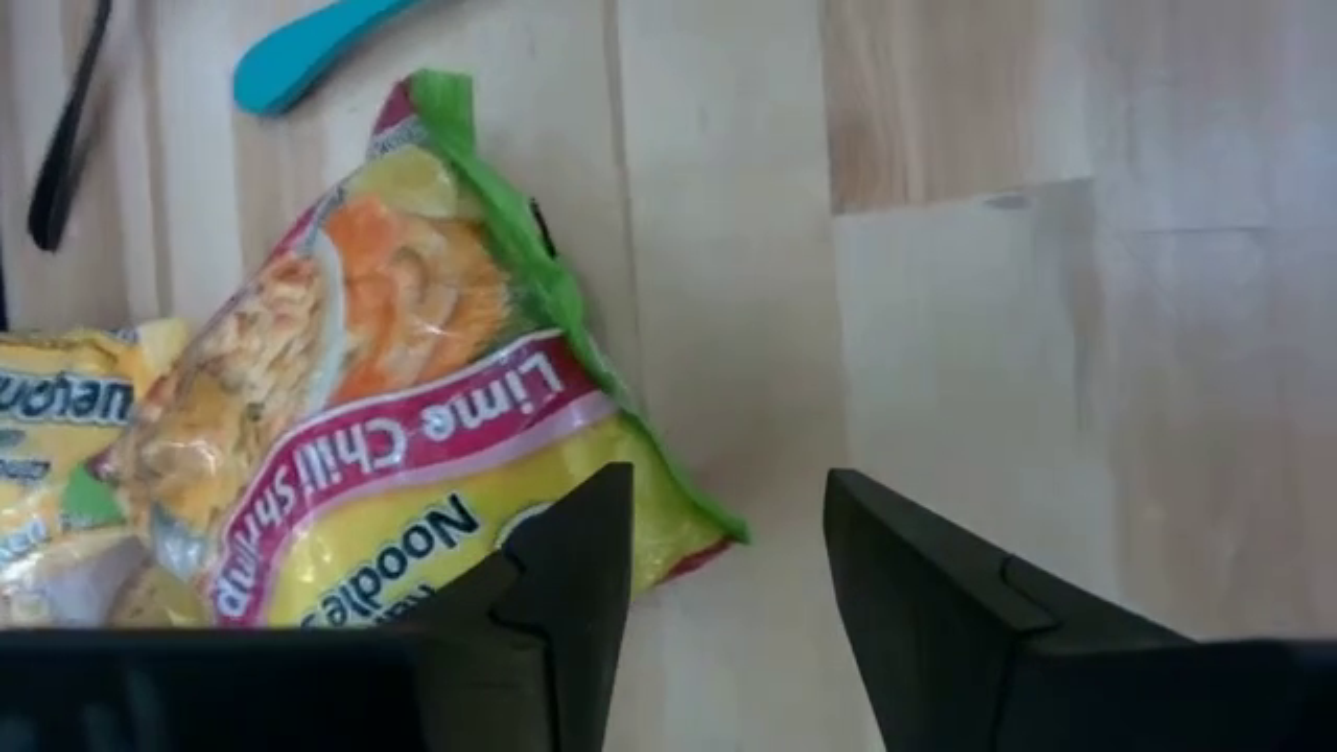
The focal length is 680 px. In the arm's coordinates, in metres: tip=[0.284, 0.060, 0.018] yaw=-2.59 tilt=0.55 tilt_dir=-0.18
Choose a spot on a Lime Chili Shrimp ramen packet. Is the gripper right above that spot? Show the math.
Lime Chili Shrimp ramen packet: pixel (358, 452)
Spot straight below the gripper: (784, 468)
Error right in the picture ≈ -0.073 m
Error up in the picture ≈ 0.004 m
Picture right, in the arm's axes = (cos(yaw), sin(yaw)) = (cos(-2.59), sin(-2.59)) = (-0.852, -0.524)
Picture up, in the arm's axes = (-sin(yaw), cos(yaw)) = (0.524, -0.852)
Move = error right * picture right + error up * picture up = -0.073 * (-0.852, -0.524) + 0.004 * (0.524, -0.852) = (0.064, 0.035) m
Target = tip + move = (0.284, 0.060) + (0.064, 0.035) = (0.348, 0.095) m
Distance to move = sqrt(0.064^2 + 0.035^2) = 0.073 m
Lined up (within 0.02 m)? 0.073 >= 0.02, so no
